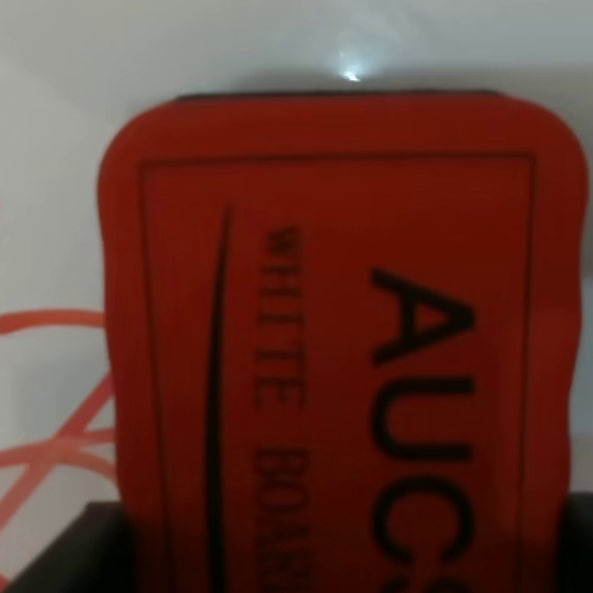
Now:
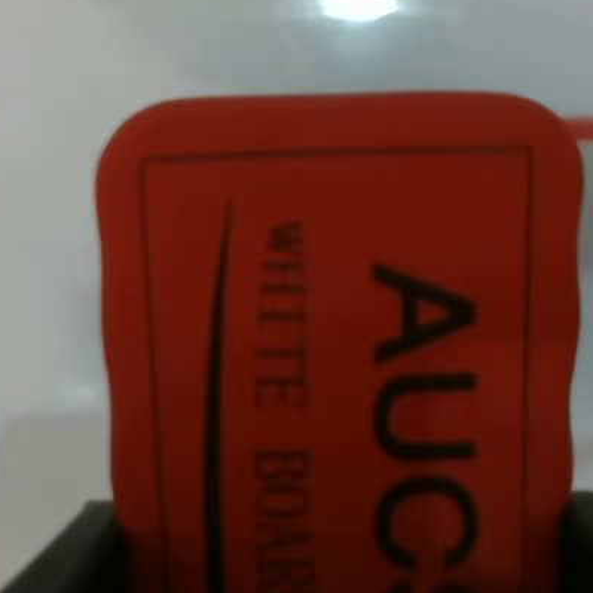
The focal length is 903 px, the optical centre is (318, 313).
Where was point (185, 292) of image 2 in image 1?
moved
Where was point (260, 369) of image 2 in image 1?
moved
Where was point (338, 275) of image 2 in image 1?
moved
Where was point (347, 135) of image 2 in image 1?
moved
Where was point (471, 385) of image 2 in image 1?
moved
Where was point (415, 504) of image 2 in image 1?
moved
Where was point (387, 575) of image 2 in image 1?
moved
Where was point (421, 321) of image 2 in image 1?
moved
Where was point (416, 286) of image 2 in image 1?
moved
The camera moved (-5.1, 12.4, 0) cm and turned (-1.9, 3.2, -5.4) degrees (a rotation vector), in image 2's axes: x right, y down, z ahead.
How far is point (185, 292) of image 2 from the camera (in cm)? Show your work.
In image 1: it moved, so can't triangulate
Depth ≈ 10.5 cm
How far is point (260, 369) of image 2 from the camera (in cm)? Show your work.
In image 1: it moved, so can't triangulate
Depth ≈ 10.6 cm
